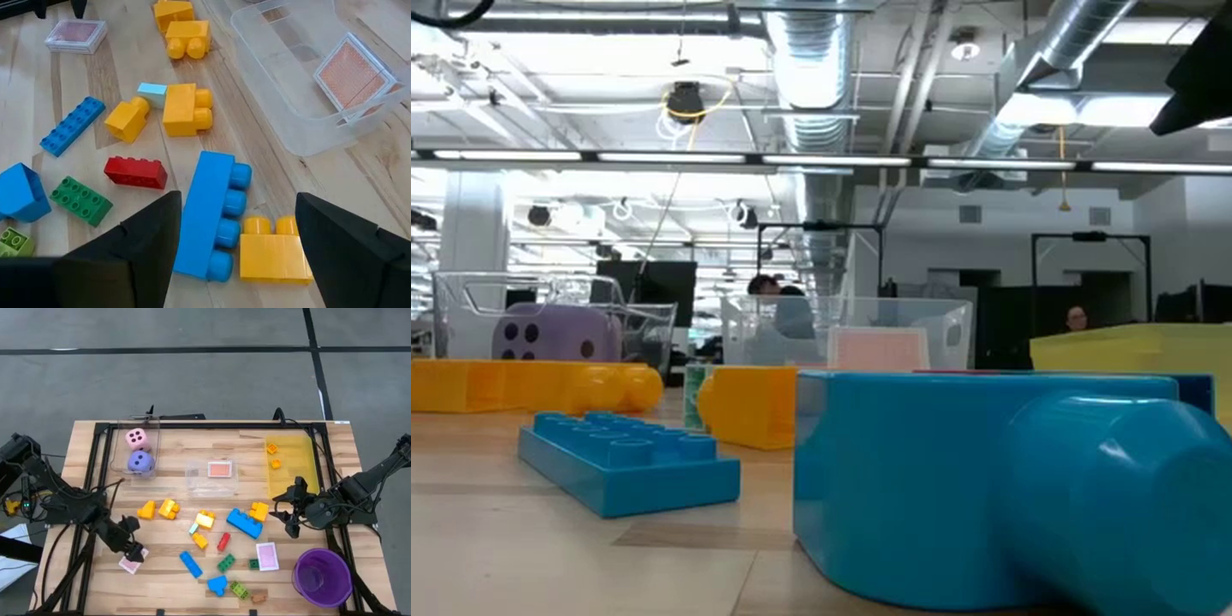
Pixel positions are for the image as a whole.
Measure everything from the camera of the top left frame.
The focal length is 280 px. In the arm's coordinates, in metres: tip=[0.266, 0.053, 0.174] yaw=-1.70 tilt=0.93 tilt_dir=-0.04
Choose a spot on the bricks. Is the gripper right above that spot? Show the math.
Bricks: pixel (213, 213)
Where the gripper would land: (248, 273)
Gap right in the picture ≈ -0.031 m
Gap up in the picture ≈ 0.058 m
Picture right, in the arm's axes = (cos(yaw), sin(yaw)) = (cos(-1.70), sin(-1.70)) = (-0.129, -0.992)
Picture up, in the arm's axes = (-sin(yaw), cos(yaw)) = (0.992, -0.129)
Move = gap right × picture right + gap up × picture up = -0.031 × (-0.129, -0.992) + 0.058 × (0.992, -0.129) = (0.062, 0.023) m
Goal = tip + move = (0.266, 0.053) + (0.062, 0.023) = (0.328, 0.076) m
Length of the move = √(0.062² + 0.023²) = 0.066 m
Lined up (within 0.02 m)? 0.066 ≥ 0.02, so no
